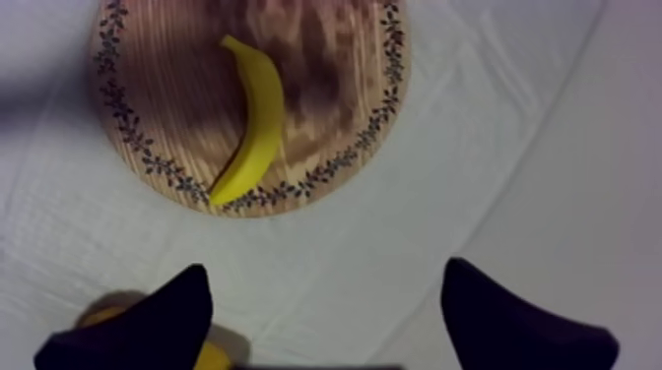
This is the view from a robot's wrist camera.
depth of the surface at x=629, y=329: 14.1 inches
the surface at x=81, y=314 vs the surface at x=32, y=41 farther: the surface at x=81, y=314
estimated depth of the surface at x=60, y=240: 11.9 inches
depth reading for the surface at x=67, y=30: 9.4 inches
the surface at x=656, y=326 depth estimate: 13.2 inches
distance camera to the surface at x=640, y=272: 14.7 inches
